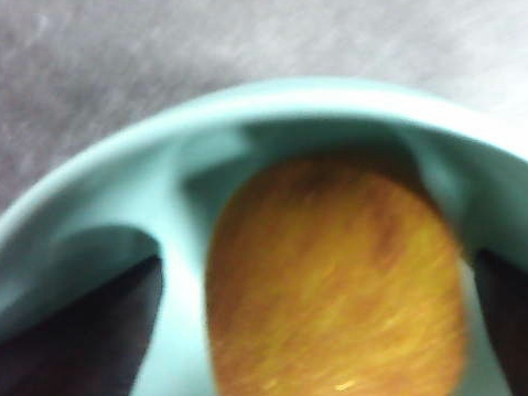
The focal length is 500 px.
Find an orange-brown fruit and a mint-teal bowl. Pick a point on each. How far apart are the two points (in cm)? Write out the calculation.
Orange-brown fruit: pixel (335, 290), depth ~ 9.1 cm
Mint-teal bowl: pixel (292, 107), depth ~ 7.2 cm
Gap in the image plane ~ 3.3 cm
Depth gap = 9.1 - 7.2 = 1.9 cm
Total distance = sqrt(gap in the image plane**2 + depth gap**2) = sqrt(3.3**2 + 1.9**2) = 3.8 cm
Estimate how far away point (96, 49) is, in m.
0.12
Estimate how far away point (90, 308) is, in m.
0.09
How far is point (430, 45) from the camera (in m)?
0.13
